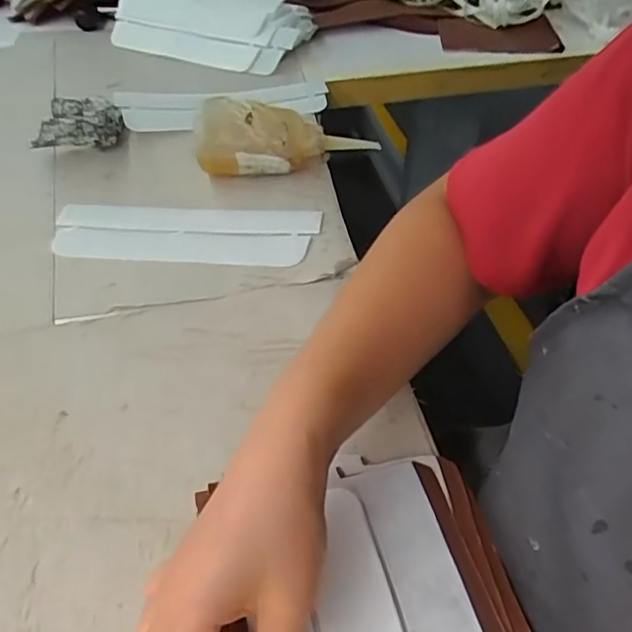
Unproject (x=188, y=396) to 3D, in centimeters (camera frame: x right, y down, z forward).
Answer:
(-8.3, 5.3, 37.3)

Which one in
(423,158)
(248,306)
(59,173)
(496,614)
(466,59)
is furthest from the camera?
(423,158)

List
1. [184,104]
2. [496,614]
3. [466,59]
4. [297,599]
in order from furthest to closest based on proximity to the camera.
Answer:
[466,59] > [184,104] > [496,614] > [297,599]

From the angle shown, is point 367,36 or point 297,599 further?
point 367,36

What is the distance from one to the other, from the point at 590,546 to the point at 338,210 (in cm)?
35.3

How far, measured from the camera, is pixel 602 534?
19.9 cm

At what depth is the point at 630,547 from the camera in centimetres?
18.8

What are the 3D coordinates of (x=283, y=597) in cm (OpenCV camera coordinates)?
(-1.3, 11.2, 22.6)

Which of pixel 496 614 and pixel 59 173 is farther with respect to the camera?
pixel 59 173

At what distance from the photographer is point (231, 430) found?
1.164ft

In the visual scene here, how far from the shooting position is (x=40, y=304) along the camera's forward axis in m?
0.425

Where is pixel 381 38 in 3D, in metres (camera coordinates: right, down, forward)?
(0.083, -0.351, 0.719)

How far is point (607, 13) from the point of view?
708 mm

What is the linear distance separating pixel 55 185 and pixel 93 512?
1.139 ft

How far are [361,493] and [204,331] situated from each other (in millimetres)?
172

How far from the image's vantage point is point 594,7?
72.2 cm

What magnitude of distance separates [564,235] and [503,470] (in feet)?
0.382

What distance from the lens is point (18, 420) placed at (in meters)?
0.366

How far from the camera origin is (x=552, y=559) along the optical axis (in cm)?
23.0

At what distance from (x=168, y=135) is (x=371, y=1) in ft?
1.164

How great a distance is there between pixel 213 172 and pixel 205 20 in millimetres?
291

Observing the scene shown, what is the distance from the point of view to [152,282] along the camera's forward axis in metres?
0.446

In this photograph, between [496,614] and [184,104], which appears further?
[184,104]
